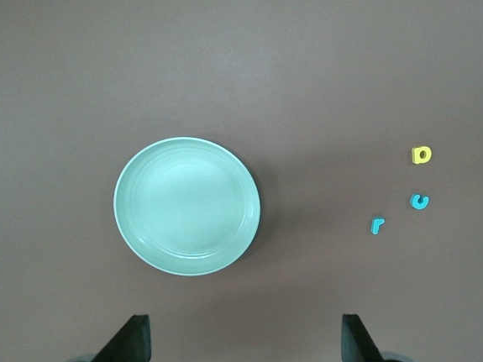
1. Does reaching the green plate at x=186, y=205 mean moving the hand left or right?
left
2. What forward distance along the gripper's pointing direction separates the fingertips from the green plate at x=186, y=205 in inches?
11.9 inches
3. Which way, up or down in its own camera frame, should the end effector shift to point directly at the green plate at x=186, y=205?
up
